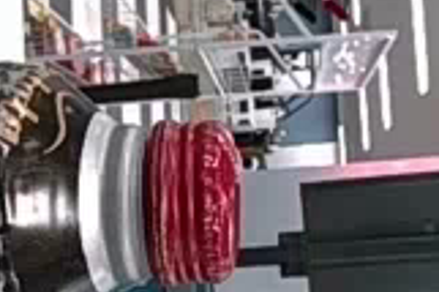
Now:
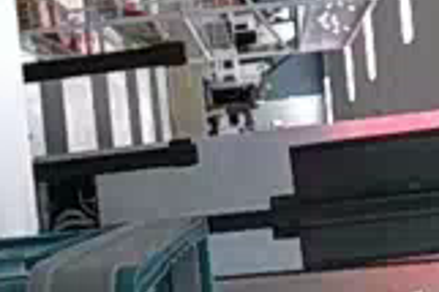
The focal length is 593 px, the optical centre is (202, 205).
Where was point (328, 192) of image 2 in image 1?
[339, 231]
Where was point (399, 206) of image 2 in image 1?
[412, 247]
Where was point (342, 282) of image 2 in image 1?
out of view
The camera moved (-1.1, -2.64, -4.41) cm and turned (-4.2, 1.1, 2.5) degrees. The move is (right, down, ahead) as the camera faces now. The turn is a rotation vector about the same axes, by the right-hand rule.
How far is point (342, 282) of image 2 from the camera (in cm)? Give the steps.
Match in image 1: out of view, so can't triangulate
Depth ≈ 227.6 cm
